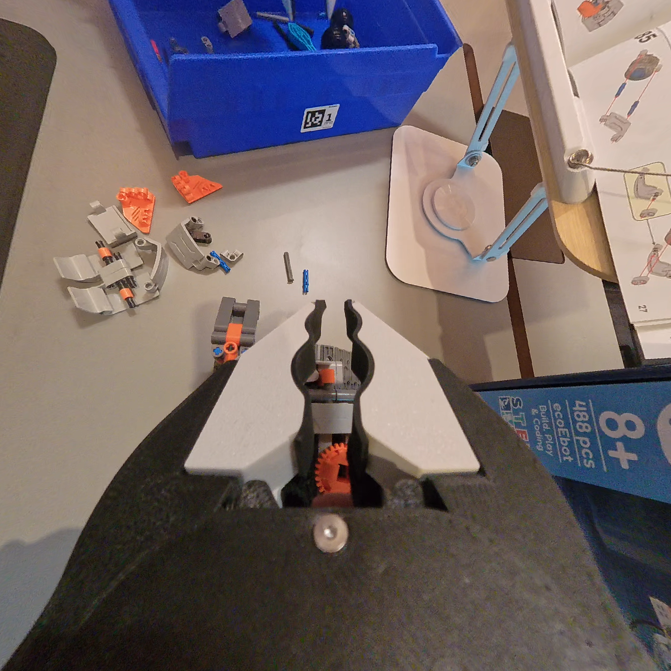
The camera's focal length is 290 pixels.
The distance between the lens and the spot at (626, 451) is 0.16 meters.
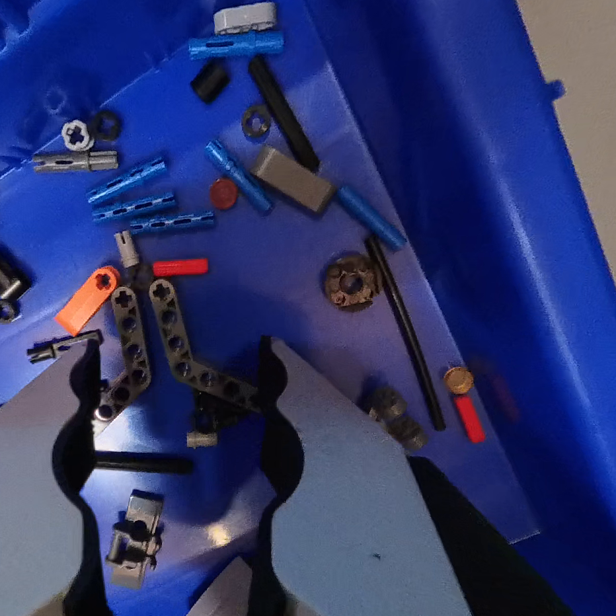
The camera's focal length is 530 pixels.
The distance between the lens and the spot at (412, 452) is 0.18 meters.
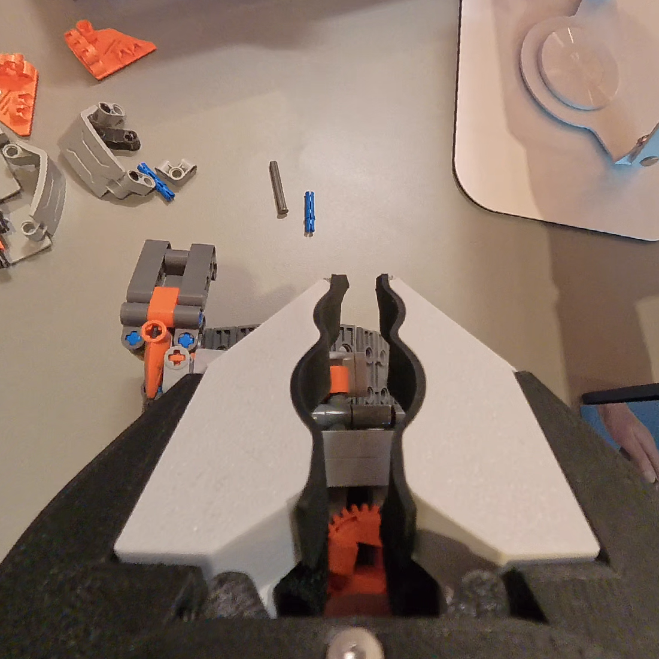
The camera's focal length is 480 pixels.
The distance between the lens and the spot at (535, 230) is 0.30 meters.
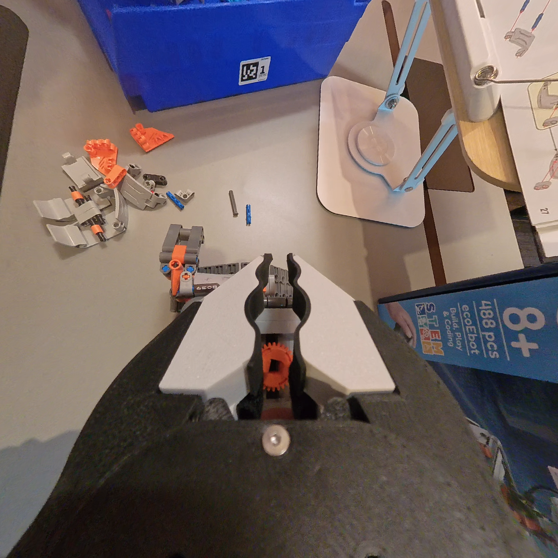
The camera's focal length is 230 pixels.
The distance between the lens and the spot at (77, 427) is 0.21 meters.
